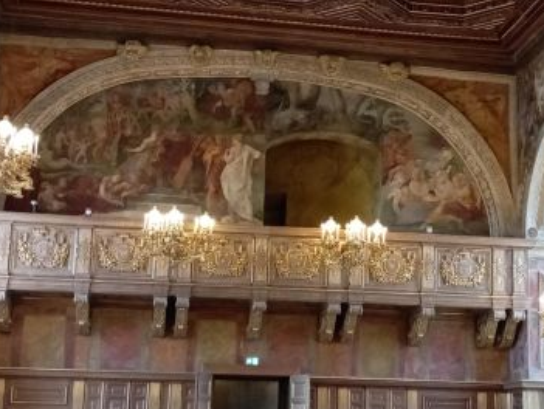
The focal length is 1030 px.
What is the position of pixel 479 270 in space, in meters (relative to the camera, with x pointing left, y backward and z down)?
(-3.74, -18.34, 1.19)

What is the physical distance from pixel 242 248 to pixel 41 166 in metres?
3.84

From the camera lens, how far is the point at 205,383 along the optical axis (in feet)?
60.3

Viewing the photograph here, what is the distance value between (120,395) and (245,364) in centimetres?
228

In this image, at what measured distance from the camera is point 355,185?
853 inches

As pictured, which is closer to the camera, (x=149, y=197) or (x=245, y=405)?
(x=149, y=197)

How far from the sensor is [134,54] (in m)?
18.8

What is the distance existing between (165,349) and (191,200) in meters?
2.72

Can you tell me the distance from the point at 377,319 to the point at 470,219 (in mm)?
2613

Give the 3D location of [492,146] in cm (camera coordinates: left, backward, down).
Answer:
(-418, -1940, -110)

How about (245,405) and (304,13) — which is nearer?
(304,13)

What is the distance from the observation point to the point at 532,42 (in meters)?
18.5

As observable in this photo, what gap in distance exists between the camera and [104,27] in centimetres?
1881

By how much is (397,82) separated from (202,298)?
550cm

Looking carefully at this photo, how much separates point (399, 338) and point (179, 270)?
436 cm

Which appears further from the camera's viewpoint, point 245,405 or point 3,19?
point 245,405

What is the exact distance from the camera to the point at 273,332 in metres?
18.8

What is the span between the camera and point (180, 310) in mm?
17911

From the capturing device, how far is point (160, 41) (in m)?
19.1

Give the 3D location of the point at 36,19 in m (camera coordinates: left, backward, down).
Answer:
(4.15, -18.60, -3.27)

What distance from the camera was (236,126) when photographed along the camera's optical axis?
63.3ft
